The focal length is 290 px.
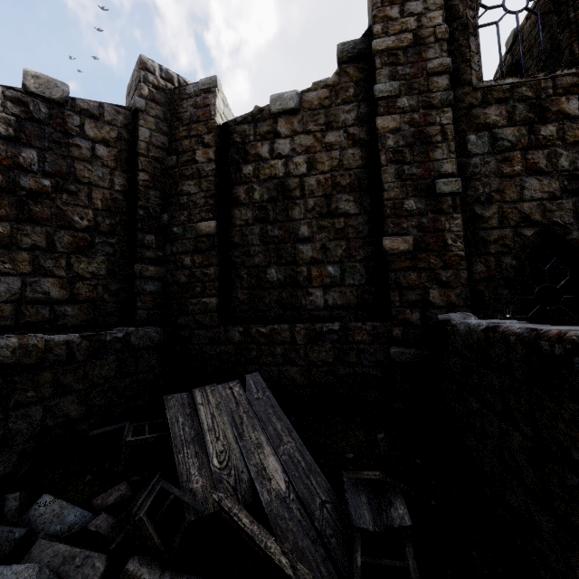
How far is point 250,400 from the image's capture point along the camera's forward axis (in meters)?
4.21

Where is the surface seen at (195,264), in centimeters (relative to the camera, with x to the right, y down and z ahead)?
(-204, -54, 630)

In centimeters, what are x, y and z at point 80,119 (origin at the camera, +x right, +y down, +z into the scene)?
(-420, -342, 584)

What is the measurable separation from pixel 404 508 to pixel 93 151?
25.5 feet

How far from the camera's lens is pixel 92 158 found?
19.5 ft

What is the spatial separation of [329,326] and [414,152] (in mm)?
3585

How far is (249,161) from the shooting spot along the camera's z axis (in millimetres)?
6469

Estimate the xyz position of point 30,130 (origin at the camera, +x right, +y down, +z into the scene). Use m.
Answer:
(-4.75, -2.91, 5.31)

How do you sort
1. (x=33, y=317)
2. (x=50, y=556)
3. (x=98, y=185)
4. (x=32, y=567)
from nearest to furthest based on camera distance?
1. (x=32, y=567)
2. (x=50, y=556)
3. (x=33, y=317)
4. (x=98, y=185)

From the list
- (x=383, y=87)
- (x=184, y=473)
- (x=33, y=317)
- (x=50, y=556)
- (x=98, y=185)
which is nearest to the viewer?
(x=50, y=556)

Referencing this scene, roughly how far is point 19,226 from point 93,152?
203 centimetres

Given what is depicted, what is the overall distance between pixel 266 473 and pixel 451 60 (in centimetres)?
781

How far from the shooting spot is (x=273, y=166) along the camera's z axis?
6.32 metres

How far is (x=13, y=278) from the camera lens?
5.03 meters

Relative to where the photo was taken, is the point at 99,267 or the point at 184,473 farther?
the point at 99,267

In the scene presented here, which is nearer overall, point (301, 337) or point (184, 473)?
point (184, 473)

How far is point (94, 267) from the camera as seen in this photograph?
19.1ft

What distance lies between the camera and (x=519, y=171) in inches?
206

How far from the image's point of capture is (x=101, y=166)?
602 cm

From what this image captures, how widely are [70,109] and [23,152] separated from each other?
4.22 feet

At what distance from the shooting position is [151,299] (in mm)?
6242

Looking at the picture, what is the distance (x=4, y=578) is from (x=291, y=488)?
232 cm

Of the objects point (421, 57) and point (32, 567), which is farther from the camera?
point (421, 57)
